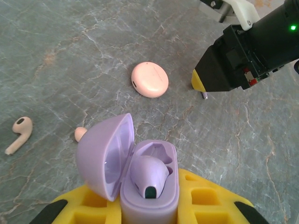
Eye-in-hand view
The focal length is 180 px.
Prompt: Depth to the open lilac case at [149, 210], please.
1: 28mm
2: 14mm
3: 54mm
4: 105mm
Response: 3

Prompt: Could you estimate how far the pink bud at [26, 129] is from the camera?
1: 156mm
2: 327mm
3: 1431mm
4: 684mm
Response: 1

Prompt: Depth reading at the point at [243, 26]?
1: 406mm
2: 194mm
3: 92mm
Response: 2

